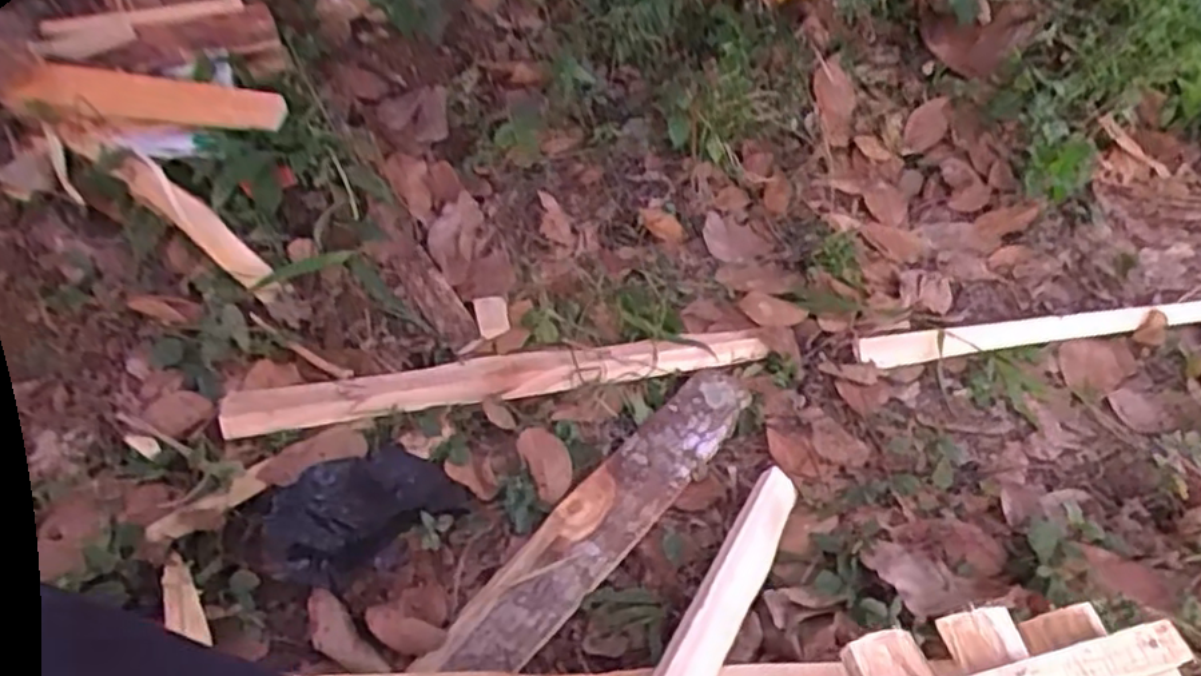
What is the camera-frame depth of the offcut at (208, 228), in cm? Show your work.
Opposite edges: (123, 161), (280, 291)
True span parallel to the image plane ~ 25.9 cm
Apparent span = sqrt((280 - 123)**2 + (291 - 161)**2) = 204 px
Focal length ~ 860 px
Distance = focal length * true span / apparent span = 860 * 25.9 / 204 = 109.2 cm
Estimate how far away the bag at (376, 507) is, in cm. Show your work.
Opposite edges: (266, 566), (436, 463)
True span parallel to the image plane ~ 20.8 cm
Apparent span = sqrt((436 - 266)**2 + (566 - 463)**2) = 199 px
Distance = focal length * true span / apparent span = 860 * 20.8 / 199 = 89.9 cm
